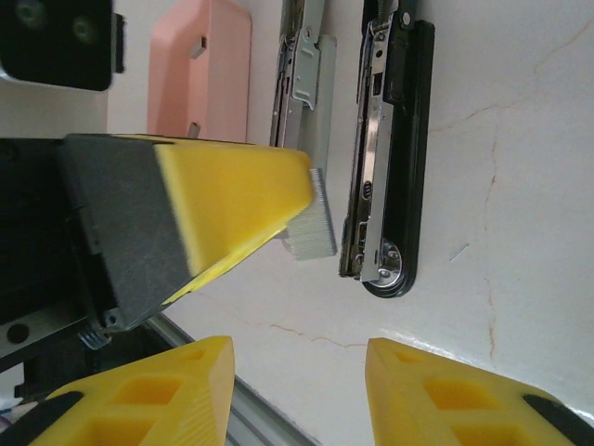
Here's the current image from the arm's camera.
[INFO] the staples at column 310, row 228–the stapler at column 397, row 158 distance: 11 cm
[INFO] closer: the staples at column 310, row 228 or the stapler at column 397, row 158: the staples
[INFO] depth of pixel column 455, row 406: 7 cm
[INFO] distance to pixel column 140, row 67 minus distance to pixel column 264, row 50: 22 cm
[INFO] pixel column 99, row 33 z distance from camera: 13 cm
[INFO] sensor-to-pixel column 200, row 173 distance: 9 cm
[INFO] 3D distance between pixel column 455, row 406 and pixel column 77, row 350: 46 cm
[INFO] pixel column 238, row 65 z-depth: 31 cm
